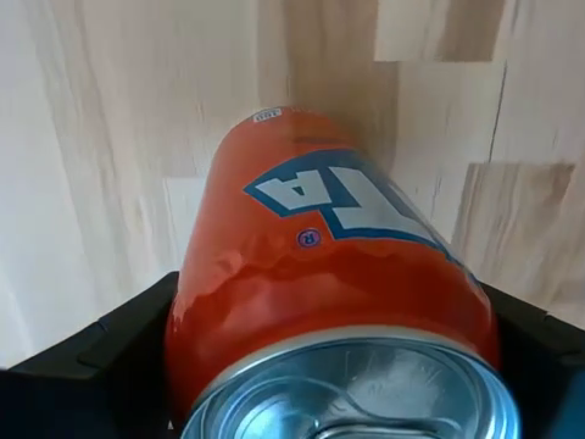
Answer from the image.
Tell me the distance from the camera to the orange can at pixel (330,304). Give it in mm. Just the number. 64
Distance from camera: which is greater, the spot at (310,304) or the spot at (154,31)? spot at (154,31)
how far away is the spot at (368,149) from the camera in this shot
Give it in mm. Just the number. 167
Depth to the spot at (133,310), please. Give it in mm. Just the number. 80
